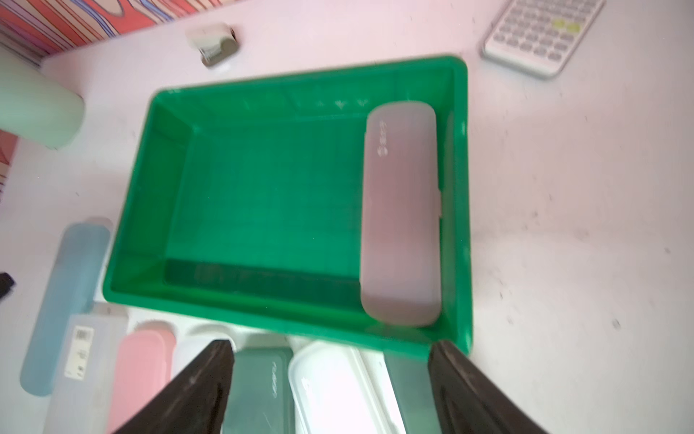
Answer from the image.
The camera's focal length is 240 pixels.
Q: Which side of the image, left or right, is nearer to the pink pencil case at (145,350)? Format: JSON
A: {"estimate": "left"}
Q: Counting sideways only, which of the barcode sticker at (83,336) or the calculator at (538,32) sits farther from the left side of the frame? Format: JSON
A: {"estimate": "the calculator"}
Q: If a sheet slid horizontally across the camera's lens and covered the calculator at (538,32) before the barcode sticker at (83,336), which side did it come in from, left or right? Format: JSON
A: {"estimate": "right"}
